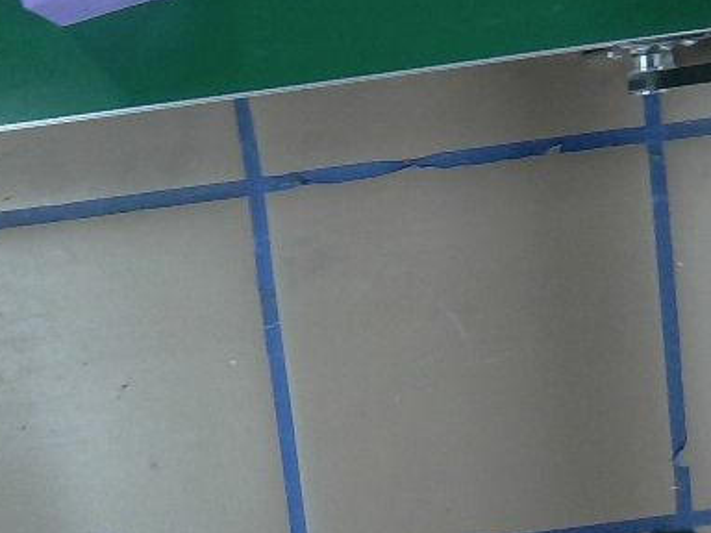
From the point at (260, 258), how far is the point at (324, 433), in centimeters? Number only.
11.6
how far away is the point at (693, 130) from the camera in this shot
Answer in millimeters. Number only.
517
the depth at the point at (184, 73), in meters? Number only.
0.420
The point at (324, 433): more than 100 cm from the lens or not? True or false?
false
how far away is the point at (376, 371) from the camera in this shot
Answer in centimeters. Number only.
52.6
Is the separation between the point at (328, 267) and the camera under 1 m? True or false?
true
